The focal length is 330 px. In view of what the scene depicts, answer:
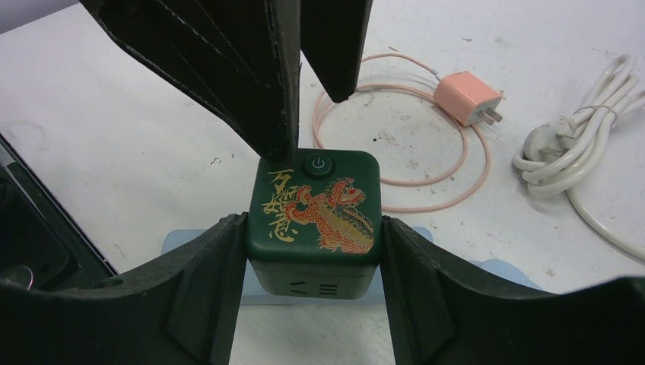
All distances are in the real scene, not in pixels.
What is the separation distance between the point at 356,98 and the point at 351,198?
211mm

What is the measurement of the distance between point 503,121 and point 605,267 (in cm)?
14.5

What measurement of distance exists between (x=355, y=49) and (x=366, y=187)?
6.9 cm

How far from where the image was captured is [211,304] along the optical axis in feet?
0.326

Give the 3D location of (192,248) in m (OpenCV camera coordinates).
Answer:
(-0.039, 0.020, 0.101)

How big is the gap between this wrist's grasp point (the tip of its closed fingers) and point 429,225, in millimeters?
129

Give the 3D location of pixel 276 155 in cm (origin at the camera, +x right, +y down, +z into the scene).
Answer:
(-1.7, -1.0, 12.9)

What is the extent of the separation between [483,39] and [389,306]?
37.6cm

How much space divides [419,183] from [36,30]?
19.77 inches

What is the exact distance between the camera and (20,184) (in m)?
0.272

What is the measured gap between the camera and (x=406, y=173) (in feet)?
0.901

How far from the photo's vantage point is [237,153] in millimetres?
289

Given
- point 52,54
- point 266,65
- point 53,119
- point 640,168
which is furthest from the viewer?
point 52,54

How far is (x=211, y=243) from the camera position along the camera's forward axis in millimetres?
104

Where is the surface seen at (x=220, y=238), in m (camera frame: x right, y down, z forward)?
(-0.033, 0.019, 0.110)

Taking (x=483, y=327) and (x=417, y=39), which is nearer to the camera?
(x=483, y=327)

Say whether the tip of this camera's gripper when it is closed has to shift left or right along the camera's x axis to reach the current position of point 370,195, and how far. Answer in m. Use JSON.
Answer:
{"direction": "right", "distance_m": 0.024}

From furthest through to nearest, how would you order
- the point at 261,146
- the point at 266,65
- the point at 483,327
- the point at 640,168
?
the point at 640,168
the point at 261,146
the point at 266,65
the point at 483,327

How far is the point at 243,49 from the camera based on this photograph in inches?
3.99

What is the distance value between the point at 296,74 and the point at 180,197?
19.4cm

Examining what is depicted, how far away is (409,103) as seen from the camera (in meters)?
0.324

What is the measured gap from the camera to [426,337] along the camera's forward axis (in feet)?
0.272

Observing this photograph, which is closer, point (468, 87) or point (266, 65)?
point (266, 65)

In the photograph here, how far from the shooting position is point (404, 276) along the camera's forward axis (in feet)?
0.345

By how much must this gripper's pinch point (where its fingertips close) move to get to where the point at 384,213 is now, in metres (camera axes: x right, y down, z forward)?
(0.052, 0.006, 0.103)

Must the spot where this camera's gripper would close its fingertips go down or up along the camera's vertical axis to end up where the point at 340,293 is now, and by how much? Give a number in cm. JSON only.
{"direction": "down", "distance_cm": 3.2}

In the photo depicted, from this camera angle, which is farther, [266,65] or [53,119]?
[53,119]
